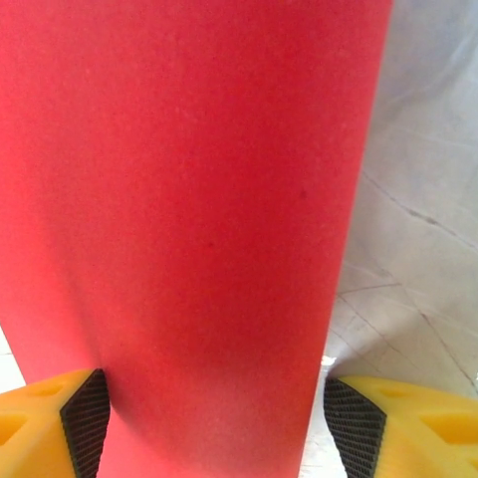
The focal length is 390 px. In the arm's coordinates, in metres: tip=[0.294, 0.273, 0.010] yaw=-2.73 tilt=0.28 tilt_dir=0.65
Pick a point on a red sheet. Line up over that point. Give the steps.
Red sheet: at (145, 161)
Spot straight below the gripper: (221, 388)
Error right in the picture ≈ -0.013 m
Error up in the picture ≈ 0.055 m
Picture right, in the arm's axes = (cos(yaw), sin(yaw)) = (cos(-2.73), sin(-2.73)) = (-0.916, -0.400)
Picture up, in the arm's axes = (-sin(yaw), cos(yaw)) = (0.400, -0.916)
Move = error right * picture right + error up * picture up = -0.013 * (-0.916, -0.400) + 0.055 * (0.400, -0.916) = (0.034, -0.045) m
New position = tip + move = (0.294, 0.273) + (0.034, -0.045) = (0.328, 0.228) m
Distance to move = sqrt(0.034^2 + (-0.045)^2) = 0.056 m
Lined up already (within 0.02 m)? 0.056 >= 0.02, so no
